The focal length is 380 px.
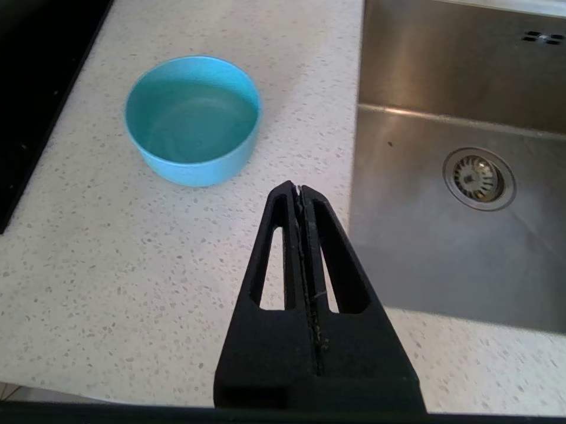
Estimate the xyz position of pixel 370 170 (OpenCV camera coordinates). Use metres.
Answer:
(0.122, -0.059, 0.543)

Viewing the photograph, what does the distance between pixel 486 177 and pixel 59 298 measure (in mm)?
547

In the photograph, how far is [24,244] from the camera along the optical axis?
1.057ft

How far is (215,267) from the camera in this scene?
326 millimetres

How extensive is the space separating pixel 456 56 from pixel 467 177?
0.163 metres

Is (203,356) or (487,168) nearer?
(203,356)

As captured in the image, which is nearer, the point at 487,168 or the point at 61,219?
the point at 61,219

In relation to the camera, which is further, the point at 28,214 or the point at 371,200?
the point at 371,200

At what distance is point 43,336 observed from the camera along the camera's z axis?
29.3 centimetres

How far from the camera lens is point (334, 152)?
38.3cm

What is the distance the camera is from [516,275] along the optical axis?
48.2cm

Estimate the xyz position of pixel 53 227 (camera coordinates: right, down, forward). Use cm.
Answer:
(-20.7, 1.4, 33.0)

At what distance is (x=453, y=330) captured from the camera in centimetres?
31.4

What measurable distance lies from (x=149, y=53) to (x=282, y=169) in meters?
0.214

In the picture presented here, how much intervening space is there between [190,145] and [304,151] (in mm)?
112

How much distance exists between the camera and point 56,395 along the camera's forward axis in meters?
0.274

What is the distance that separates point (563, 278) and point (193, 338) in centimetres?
45.9

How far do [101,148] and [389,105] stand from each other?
412 millimetres

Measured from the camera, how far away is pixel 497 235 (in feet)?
1.666

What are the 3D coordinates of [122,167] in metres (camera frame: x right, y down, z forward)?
(-0.156, -0.043, 0.359)

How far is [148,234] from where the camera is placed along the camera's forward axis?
0.334 meters
